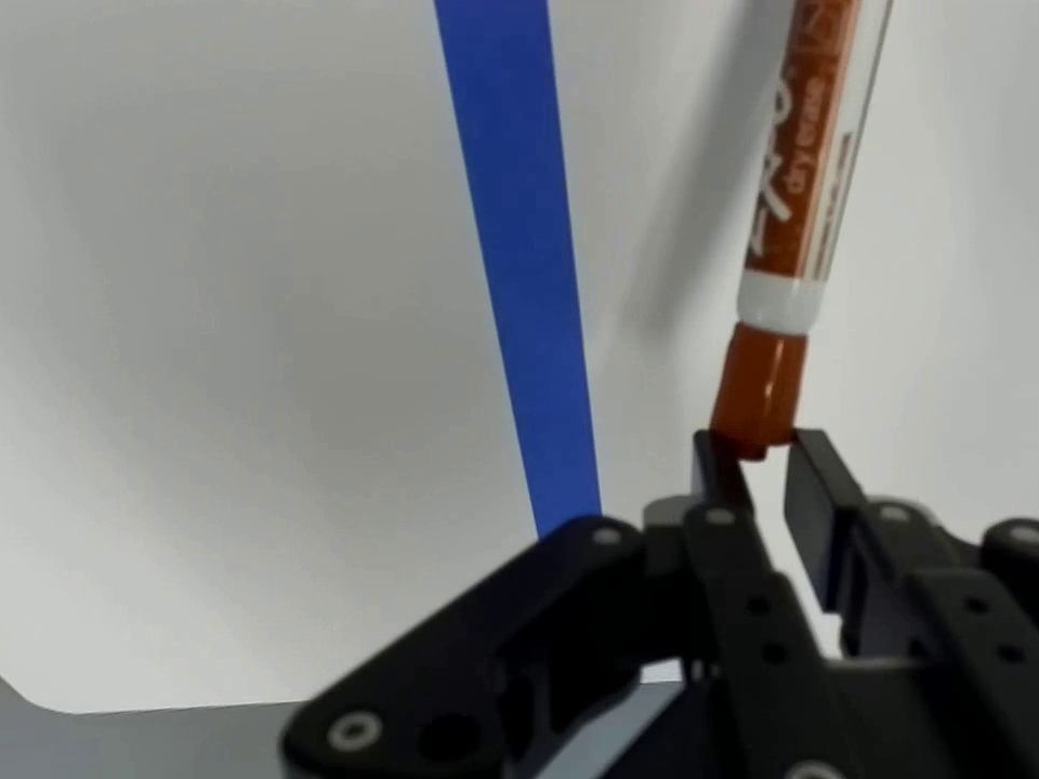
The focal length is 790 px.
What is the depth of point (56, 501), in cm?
27.3
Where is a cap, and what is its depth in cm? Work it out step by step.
Location: (765, 355)
Edges: (720, 385), (797, 402)
Size in the image = √((797 − 720)² + (402 − 385)²) = 79 px
Physical size ≈ 1.6 cm
Distance = focal length × physical size ÷ size in the image = 790 × 1.6 ÷ 79 = 16.0 cm
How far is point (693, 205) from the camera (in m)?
0.204
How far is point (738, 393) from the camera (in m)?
0.160
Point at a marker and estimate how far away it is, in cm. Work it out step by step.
Location: (775, 306)
Edges: (755, 214), (837, 233)
Size in the image = √((837 − 755)² + (233 − 214)²) = 84 px
Physical size ≈ 1.6 cm
Distance = focal length × physical size ÷ size in the image = 790 × 1.6 ÷ 84 = 15.0 cm
